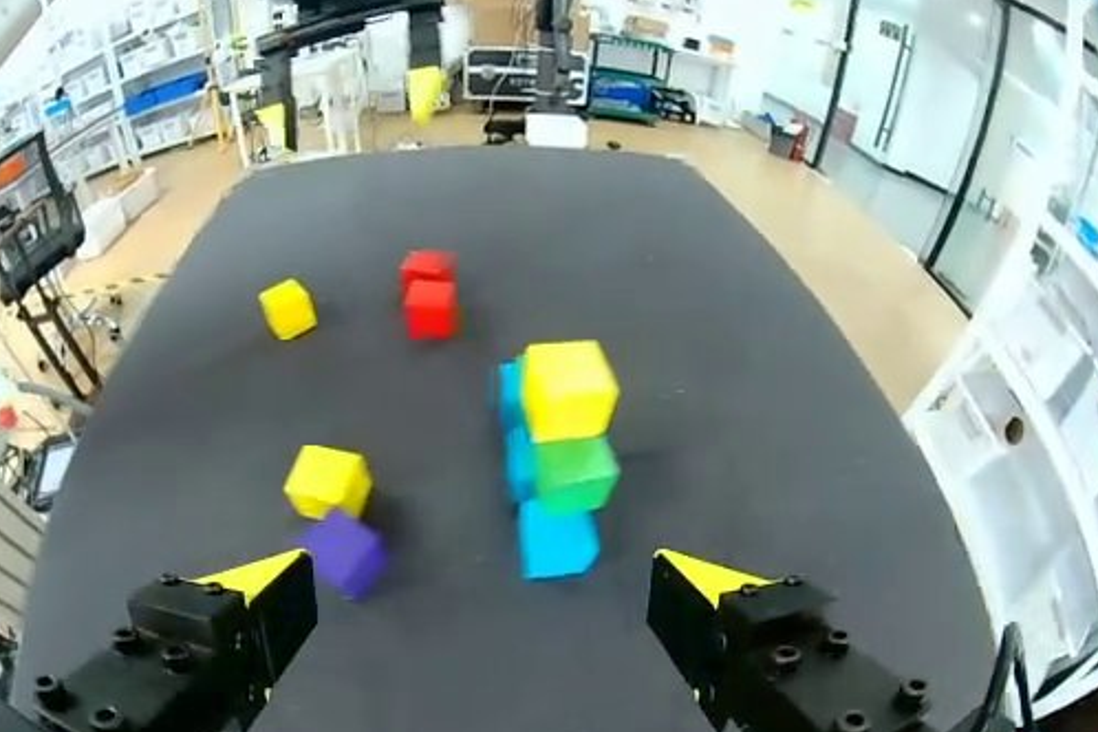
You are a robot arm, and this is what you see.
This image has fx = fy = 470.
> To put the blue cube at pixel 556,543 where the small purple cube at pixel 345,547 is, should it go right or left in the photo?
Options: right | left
left
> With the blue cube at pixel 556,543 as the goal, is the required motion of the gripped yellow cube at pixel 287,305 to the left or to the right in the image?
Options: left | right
right
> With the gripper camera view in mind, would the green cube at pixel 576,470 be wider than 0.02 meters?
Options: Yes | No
Yes
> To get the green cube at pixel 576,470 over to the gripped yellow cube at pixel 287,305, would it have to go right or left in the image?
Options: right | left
left
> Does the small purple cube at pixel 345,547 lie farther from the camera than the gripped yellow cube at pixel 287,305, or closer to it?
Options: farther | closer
closer
